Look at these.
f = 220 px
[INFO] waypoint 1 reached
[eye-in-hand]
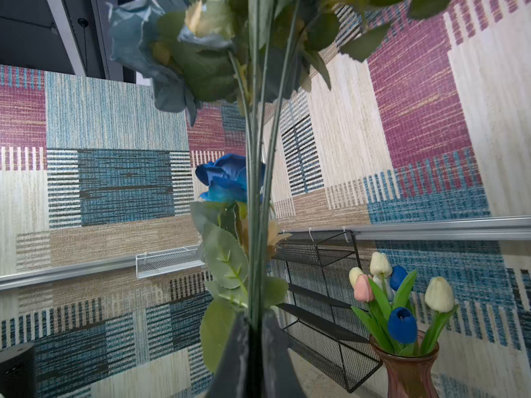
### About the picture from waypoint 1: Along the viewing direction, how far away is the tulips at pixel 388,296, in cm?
41 centimeters.

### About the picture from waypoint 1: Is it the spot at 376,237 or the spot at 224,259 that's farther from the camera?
The spot at 376,237.

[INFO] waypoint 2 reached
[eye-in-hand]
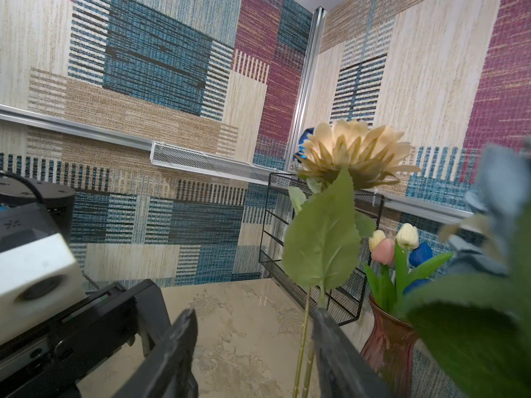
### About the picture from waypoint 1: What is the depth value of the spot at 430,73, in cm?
42 centimeters.

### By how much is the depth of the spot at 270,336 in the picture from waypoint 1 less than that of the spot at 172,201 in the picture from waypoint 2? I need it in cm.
62 centimeters.

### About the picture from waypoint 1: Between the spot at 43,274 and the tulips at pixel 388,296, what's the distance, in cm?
80 centimeters.

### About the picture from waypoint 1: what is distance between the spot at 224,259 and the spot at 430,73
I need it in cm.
49 centimeters.

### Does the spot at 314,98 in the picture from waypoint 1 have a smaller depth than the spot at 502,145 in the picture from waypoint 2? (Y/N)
N.

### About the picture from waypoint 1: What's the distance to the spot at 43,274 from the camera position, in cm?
54 centimeters.

